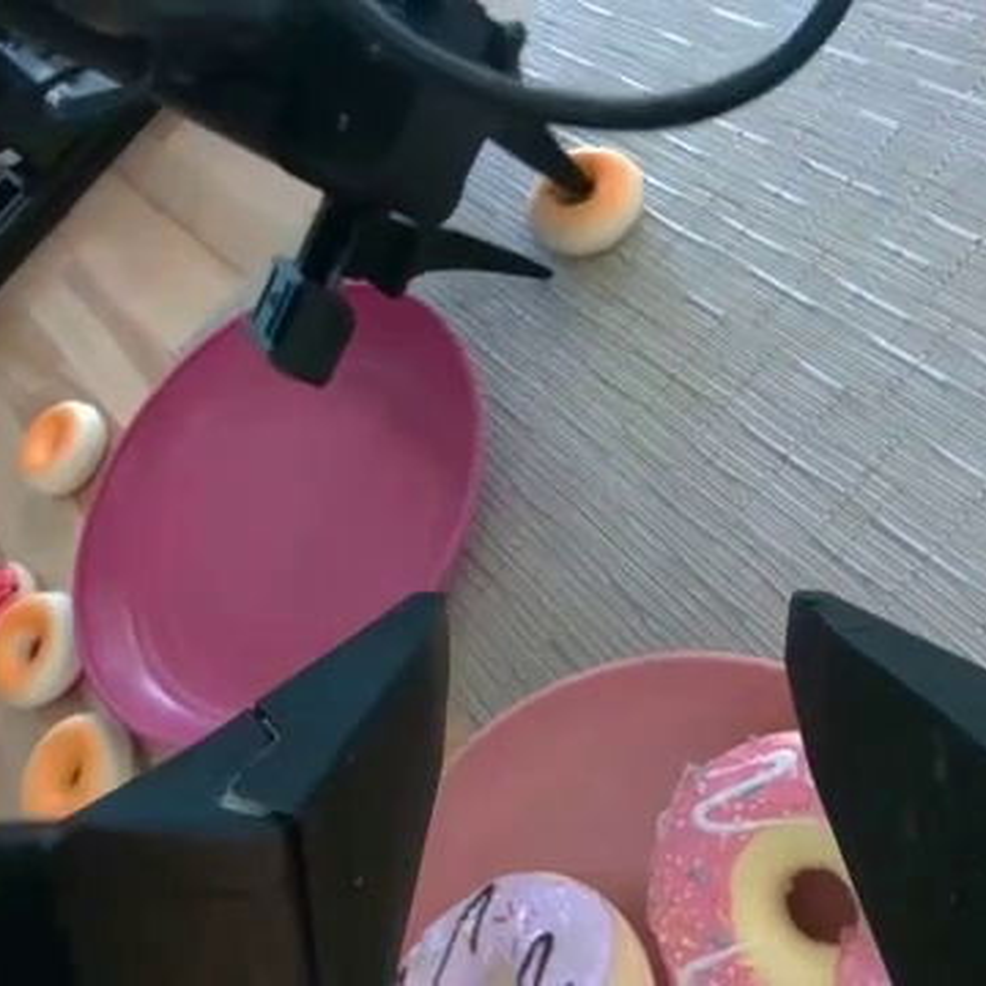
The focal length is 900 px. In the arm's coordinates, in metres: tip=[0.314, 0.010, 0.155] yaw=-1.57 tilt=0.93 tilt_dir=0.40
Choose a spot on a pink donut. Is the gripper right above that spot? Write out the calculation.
Pink donut: at (790, 877)
Spot straight below the gripper: (877, 809)
Gap right in the image ≈ -0.019 m
Gap up in the image ≈ -0.018 m
Image right, in the arm's axes = (cos(yaw), sin(yaw)) = (cos(-1.57), sin(-1.57)) = (0.001, -1.000)
Image up, in the arm's axes = (-sin(yaw), cos(yaw)) = (1.000, 0.001)
Move = gap right × image right + gap up × image up = -0.019 × (0.001, -1.000) + (-0.018) × (1.000, 0.001) = (-0.018, 0.019) m
Goal = tip + move = (0.314, 0.010) + (-0.018, 0.019) = (0.296, 0.029) m
Length of the move = √((-0.018)² + 0.019²) = 0.026 m
Lined up (within 0.02 m)? 0.026 ≥ 0.02, so no
